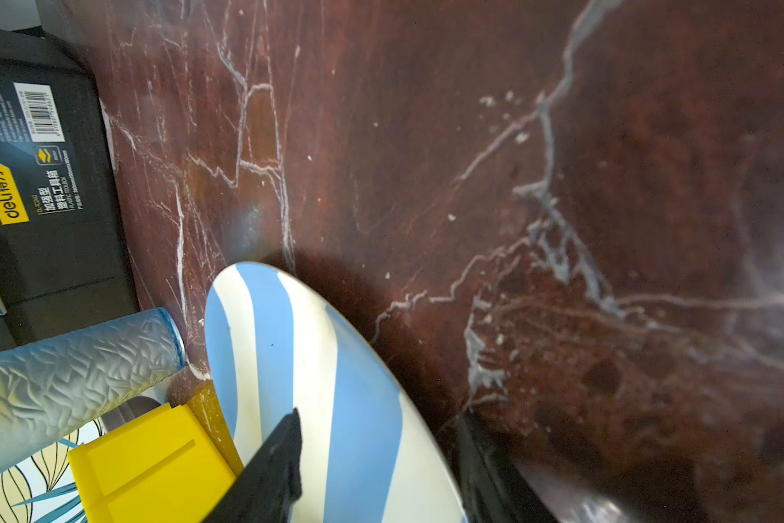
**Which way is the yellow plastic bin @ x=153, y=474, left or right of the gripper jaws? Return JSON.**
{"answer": "left"}

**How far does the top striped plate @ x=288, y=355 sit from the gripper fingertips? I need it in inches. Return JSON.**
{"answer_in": 2.7}

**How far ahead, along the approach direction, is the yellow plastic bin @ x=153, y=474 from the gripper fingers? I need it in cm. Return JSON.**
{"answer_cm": 10.4}

